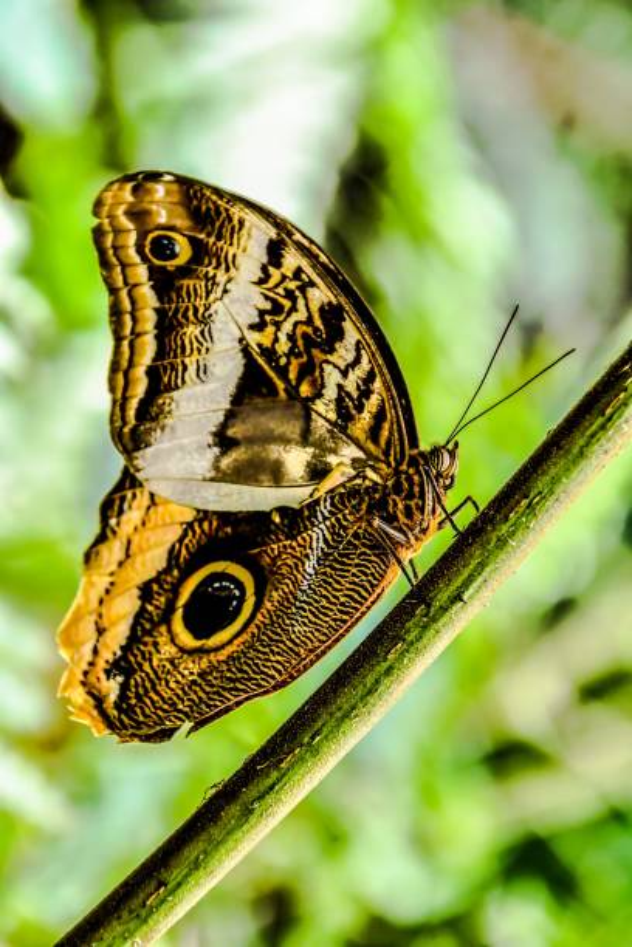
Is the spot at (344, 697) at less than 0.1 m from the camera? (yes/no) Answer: No
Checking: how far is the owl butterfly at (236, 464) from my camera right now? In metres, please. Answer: The owl butterfly at (236, 464) sits about 0.263 m away.
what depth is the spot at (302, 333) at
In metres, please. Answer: 0.264 m, roughly.
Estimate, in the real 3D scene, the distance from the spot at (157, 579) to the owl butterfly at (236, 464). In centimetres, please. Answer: The distance is about 2.5 cm.
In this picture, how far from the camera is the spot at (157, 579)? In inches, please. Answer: The depth is 10.6 in.
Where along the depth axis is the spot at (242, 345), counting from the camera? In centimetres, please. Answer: 26.4 cm or so.
